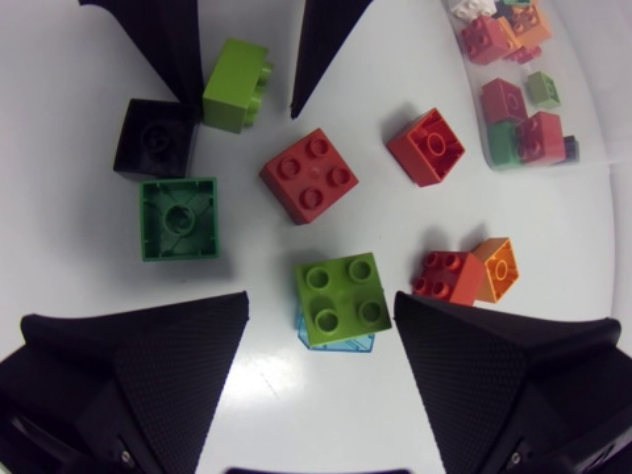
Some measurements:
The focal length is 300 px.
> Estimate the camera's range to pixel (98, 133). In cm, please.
About 11.3 centimeters.
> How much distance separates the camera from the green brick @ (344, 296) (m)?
About 0.110 meters.
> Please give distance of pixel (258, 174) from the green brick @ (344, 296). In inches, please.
About 2.8 inches.
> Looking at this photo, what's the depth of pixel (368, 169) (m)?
About 0.158 meters.
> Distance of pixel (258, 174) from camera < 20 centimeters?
Yes.
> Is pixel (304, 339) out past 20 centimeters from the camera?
No.
